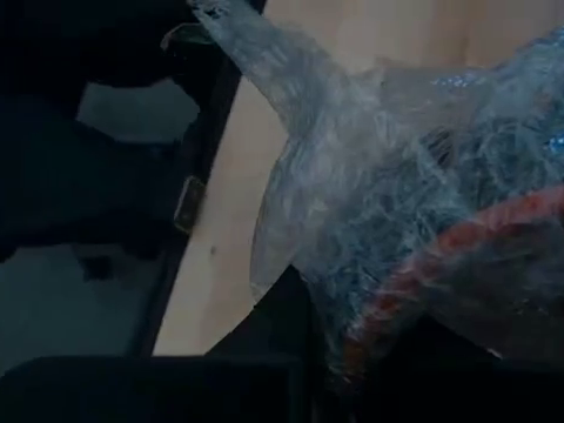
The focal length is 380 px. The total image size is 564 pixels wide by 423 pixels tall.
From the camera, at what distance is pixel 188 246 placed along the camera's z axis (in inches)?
13.41

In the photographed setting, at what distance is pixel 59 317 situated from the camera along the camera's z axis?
328 millimetres

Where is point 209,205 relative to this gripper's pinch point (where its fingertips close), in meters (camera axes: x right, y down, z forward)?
(-0.078, -0.025, 0.239)

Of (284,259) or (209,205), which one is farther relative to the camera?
(209,205)

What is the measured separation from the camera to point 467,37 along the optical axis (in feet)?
1.252

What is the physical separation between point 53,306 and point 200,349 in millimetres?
133

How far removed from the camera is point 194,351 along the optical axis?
0.324 metres

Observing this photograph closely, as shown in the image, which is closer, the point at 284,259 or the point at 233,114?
the point at 284,259

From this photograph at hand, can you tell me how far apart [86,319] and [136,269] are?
0.192ft

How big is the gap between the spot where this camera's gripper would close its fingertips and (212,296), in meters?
0.242

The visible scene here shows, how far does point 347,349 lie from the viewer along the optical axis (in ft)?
0.229

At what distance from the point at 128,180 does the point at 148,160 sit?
0.022 m

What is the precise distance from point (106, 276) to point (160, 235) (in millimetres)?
62

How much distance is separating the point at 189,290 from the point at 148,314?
4.0 cm

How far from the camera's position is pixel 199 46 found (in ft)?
1.239

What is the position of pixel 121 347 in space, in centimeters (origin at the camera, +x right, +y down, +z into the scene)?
(-13.6, 11.5, 32.4)

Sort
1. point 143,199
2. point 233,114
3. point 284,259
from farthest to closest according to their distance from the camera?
point 233,114
point 143,199
point 284,259

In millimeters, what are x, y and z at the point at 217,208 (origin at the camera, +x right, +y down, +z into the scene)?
(-58, -3, 347)

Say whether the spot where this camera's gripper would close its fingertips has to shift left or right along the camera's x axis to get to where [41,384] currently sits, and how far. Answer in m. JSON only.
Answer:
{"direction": "left", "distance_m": 0.034}

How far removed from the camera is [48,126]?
328mm

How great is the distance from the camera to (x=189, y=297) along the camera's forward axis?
0.332 m

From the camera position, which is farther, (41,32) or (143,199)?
(41,32)

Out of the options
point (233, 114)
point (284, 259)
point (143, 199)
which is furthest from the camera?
point (233, 114)

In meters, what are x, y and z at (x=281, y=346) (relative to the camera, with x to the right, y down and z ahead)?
(0.000, 0.021, 0.060)

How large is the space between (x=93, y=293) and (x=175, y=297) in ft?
0.235

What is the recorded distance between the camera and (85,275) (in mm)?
334

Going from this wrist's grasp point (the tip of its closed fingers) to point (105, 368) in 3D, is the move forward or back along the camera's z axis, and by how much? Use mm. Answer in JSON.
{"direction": "back", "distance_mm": 75}
